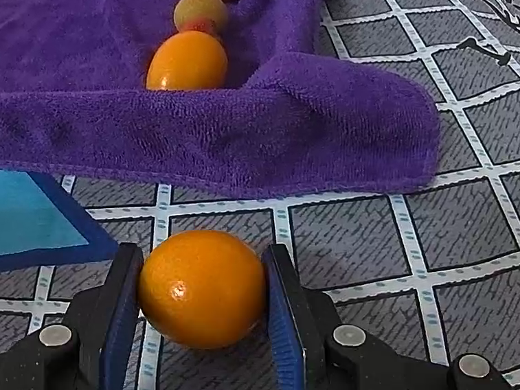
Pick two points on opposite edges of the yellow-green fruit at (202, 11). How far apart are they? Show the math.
Actual size ≈ 2.7 cm
Opposite edges: (174, 9), (227, 13)
Size in the image = √((227 - 174)² + (13 - 9)²) = 53 px
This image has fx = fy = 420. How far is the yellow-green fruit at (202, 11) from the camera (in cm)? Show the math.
Depth = focal length · actual size / size in the image = 420 · 2.7 / 53 = 21.4 cm
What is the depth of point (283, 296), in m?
0.092
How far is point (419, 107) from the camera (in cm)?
13.3
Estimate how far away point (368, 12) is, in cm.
22.2
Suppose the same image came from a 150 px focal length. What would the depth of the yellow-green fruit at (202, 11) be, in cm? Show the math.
Depth = focal length · actual size / size in the image = 150 · 2.7 / 53 = 7.6 cm
